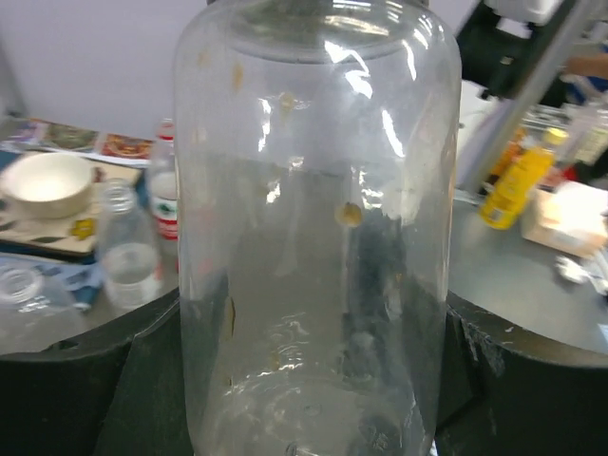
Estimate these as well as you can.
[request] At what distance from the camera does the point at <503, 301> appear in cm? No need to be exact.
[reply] 65
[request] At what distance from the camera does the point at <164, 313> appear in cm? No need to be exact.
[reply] 10
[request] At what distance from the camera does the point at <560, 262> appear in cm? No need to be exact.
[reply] 73
